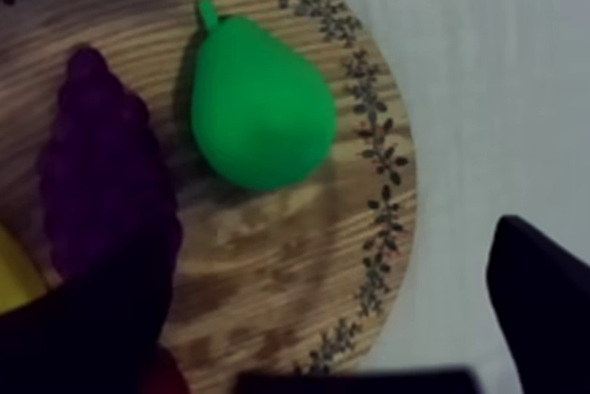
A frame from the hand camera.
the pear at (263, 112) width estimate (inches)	2.7
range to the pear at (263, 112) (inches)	9.3
